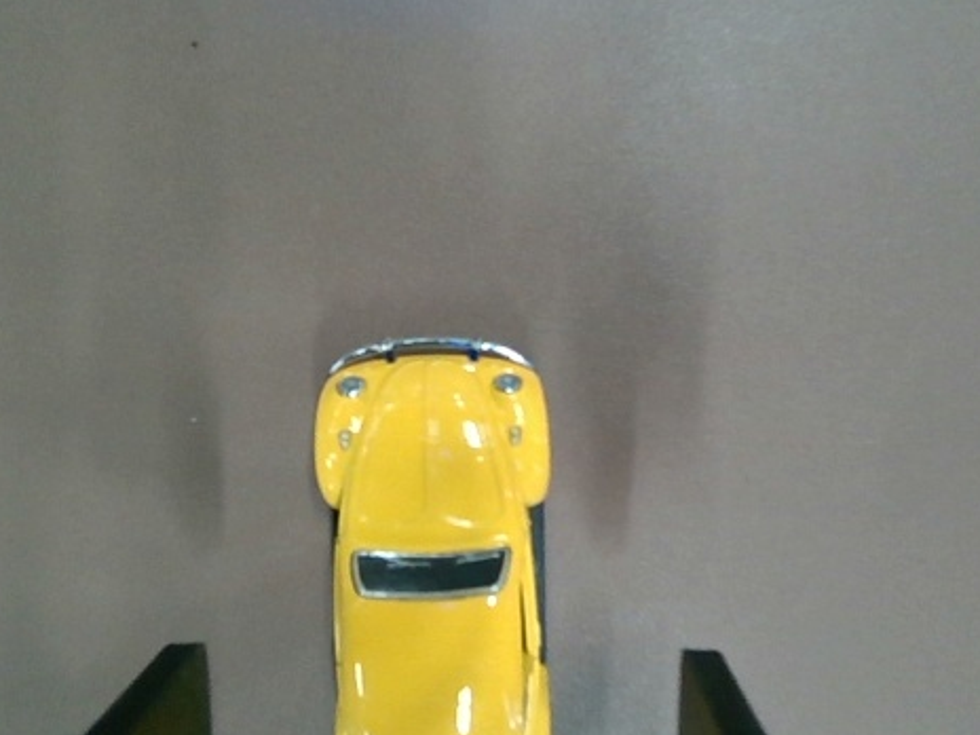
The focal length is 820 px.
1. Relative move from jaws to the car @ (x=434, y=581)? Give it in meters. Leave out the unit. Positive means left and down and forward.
[+0.003, -0.022, -0.010]
